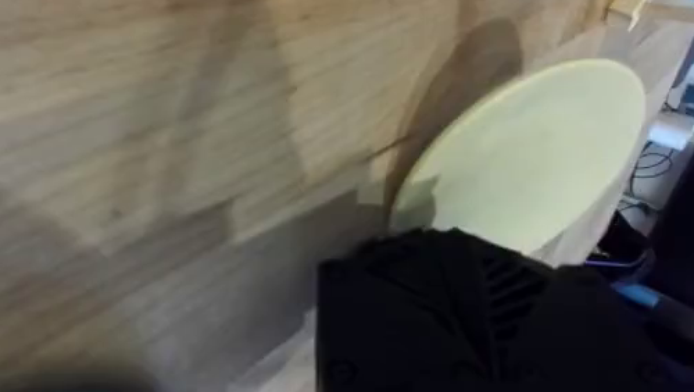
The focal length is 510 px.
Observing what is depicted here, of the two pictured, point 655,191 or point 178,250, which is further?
point 655,191

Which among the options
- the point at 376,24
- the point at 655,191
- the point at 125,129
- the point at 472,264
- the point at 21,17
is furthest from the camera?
the point at 655,191

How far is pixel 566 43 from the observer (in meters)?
0.28

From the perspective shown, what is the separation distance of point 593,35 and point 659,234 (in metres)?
2.20

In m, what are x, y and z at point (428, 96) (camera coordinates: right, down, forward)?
(0.028, -0.035, 0.180)

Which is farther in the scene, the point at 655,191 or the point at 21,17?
the point at 655,191

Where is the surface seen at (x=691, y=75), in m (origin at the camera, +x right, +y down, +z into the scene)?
(1.312, -0.459, 2.061)

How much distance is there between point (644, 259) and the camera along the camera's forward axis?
1430mm

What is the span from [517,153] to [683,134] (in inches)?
85.01

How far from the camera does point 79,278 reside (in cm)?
9.6

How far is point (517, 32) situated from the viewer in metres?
0.22

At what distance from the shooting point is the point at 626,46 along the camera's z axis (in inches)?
16.07

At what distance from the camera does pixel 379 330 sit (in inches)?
5.50

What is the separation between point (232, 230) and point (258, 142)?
0.02 metres

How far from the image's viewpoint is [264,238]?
0.14 m

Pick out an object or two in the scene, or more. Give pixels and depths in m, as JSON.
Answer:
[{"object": "cream plate", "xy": [530, 156], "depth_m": 0.201}]

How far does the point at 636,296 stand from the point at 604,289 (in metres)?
2.37

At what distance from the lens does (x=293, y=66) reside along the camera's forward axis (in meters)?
0.12
